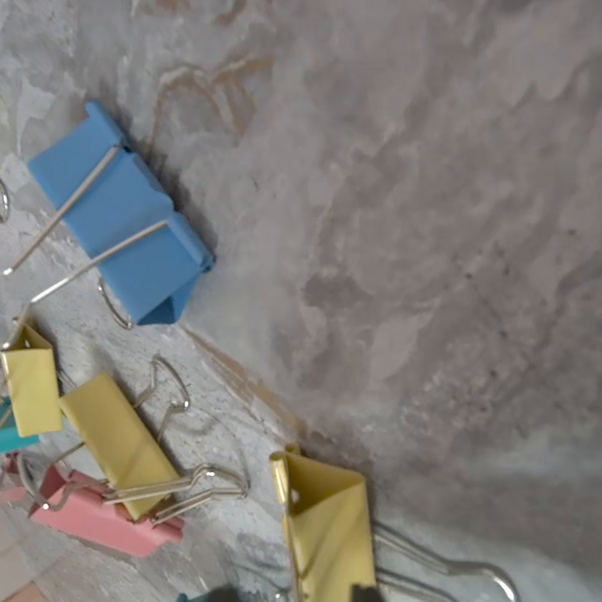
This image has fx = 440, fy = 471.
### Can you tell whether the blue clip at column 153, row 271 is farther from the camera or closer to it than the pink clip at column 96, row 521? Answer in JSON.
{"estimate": "closer"}

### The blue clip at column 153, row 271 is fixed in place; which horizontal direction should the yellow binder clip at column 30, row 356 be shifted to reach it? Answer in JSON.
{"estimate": "right"}

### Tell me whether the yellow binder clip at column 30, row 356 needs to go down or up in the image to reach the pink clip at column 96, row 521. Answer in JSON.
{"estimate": "down"}

